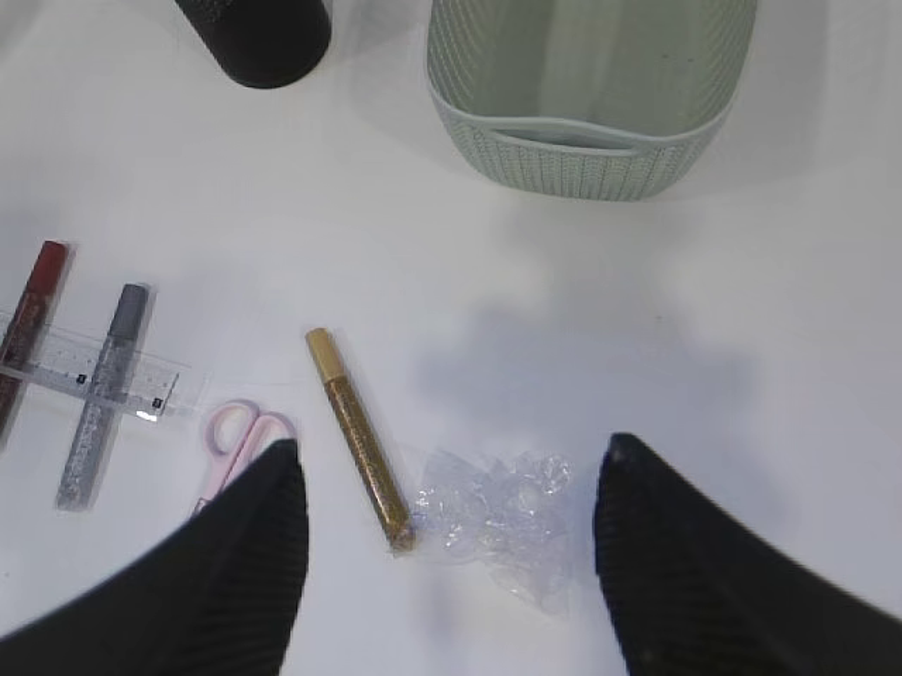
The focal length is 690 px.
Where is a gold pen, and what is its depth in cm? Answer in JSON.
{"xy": [360, 441], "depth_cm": 36.4}
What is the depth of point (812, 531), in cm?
33.3
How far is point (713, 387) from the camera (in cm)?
36.0
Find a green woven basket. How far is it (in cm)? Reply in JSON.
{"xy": [592, 78], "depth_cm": 41.9}
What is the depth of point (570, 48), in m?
0.428
